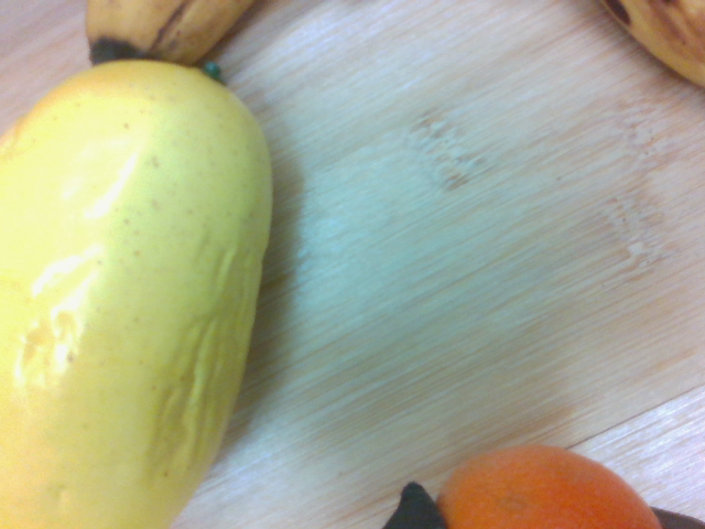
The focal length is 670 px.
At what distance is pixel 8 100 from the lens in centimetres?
17.9

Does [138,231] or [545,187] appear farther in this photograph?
[545,187]

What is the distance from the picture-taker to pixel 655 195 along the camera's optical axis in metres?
0.172

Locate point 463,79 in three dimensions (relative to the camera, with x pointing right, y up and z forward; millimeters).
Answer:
(28, 46, 174)

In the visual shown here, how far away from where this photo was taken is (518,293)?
17.4 centimetres

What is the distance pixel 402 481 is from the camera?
0.176m

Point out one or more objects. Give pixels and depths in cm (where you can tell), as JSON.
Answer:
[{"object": "tray floor", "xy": [441, 254], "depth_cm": 17.5}, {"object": "tangerine", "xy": [545, 489]}]

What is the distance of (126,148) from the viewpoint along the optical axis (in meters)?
0.126

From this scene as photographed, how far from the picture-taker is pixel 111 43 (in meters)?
0.156

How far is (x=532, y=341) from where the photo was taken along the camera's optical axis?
174mm

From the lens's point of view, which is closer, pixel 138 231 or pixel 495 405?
pixel 138 231

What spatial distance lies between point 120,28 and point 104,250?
61 millimetres

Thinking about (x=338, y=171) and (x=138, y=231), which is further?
(x=338, y=171)

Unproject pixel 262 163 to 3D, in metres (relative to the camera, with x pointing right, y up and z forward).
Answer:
(-0.020, 0.021, 0.148)

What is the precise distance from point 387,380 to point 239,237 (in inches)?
2.42

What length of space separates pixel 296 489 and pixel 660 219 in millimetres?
117

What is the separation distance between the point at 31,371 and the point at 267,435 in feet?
0.237

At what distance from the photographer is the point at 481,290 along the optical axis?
0.174 metres
